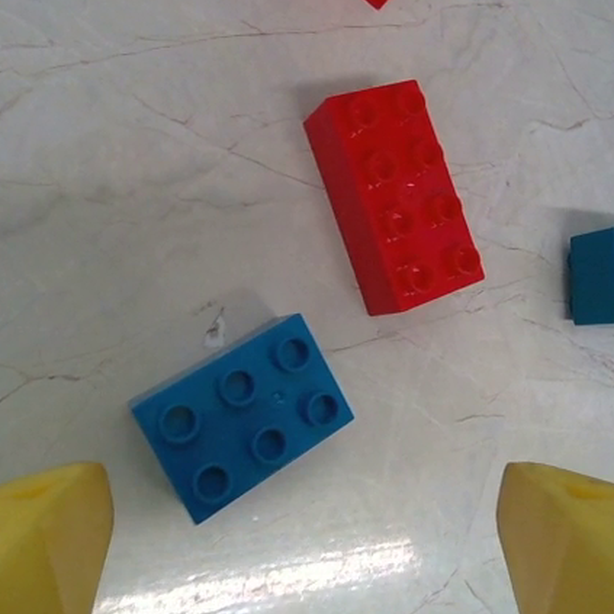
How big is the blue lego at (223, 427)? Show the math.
Physical size ≈ 4.7 cm
Edges: (162, 463), (328, 368)
Apparent size = √((328 - 162)² + (463 - 368)²) = 191 px
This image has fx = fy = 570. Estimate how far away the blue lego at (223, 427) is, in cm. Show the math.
Distance = focal length × physical size / apparent size = 570 × 4.7 / 191 = 14.0 cm
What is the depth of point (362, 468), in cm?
16.8
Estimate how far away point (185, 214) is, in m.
0.159
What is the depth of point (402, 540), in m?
0.170
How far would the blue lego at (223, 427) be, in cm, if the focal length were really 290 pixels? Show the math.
Distance = focal length × physical size / apparent size = 290 × 4.7 / 191 = 7.1 cm
